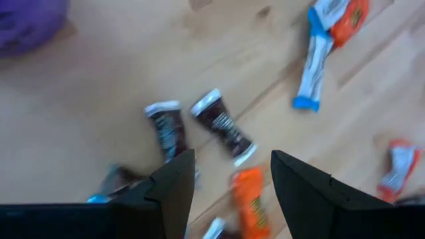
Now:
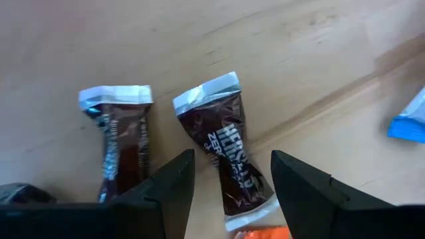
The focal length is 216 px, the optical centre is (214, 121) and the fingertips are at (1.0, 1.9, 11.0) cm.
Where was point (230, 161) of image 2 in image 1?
[227, 130]
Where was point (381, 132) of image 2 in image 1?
[290, 106]
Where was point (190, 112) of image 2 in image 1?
[201, 113]
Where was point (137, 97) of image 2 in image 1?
[173, 106]
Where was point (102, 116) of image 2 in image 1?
[160, 117]
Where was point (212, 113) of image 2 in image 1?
[211, 110]
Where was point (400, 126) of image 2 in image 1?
[299, 101]
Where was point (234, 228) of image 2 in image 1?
[238, 166]
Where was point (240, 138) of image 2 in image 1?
[229, 117]
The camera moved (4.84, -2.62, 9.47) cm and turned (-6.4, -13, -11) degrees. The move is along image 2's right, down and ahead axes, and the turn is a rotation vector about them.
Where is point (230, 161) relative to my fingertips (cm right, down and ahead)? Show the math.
Match in image 1: (227, 130)
Lens distortion: small
With the camera's turn undone = (227, 130) rotated by (6.4, 13, 11) degrees = (278, 113)
Parallax in x = 278 - 230 = 48 px
Pixels from centre = 278 - 214 = 64 px
Depth = (focal length × move right - pixels from centre × move ahead) / parallax = (216 × 4.84 - 64 × 9.47) / 48 = (1045.44 - 606.08) / 48 = 439.36 / 48 = 9.2 cm
Right of the camera = (x - centre x) × depth / focal length = (230 - 214) × 9.2 / 216 = 0.7 cm
Down from the camera = (y - centre y) × depth / focal length = (161 - 121) × 9.2 / 216 = 1.7 cm
From the fingertips = (right, down, depth) - fingertips = (0.7, 1.7, 9.2) - (1.0, 1.9, 11.0) = (-0.3, -0.2, -1.8) cm
If I closed now, would that point be between the fingertips? yes
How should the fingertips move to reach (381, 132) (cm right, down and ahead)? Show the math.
Match in image 1: (290, 106)
Lens distortion: small
With the camera's turn undone = (290, 106) rotated by (6.4, 13, 11) degrees = (356, 100)
Parallax in y = 100 - 132 = -32 px
Pixels from centre = 100 - 121 = -21 px
Depth = (focal length × move down - pixels from centre × move ahead) / parallax = (216 × (-2.62) - (-21) × 9.47) / (-32) = (-565.92 - (-198.87)) / (-32) = -367.05 / (-32) = 11.5 cm
Right of the camera = (x - centre x) × depth / focal length = (381 - 214) × 11.5 / 216 = 8.9 cm
Down from the camera = (y - centre y) × depth / focal length = (132 - 121) × 11.5 / 216 = 0.6 cm
From the fingertips = (right, down, depth) - fingertips = (8.9, 0.6, 11.5) - (1.0, 1.9, 11.0) = (7.9, -1.3, 0.5) cm
If I closed now, would that point be between the fingertips? no
